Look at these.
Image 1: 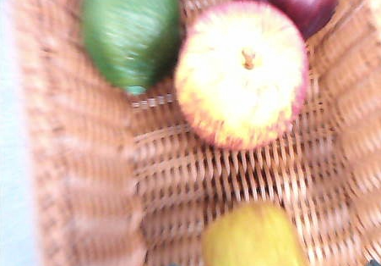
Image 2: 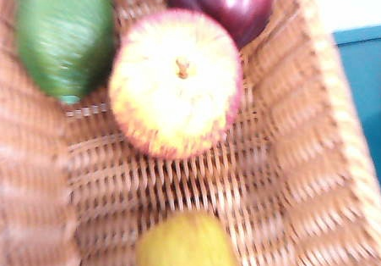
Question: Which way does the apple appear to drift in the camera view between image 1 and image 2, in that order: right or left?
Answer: Left

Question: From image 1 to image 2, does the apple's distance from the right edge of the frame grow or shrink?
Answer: Grow

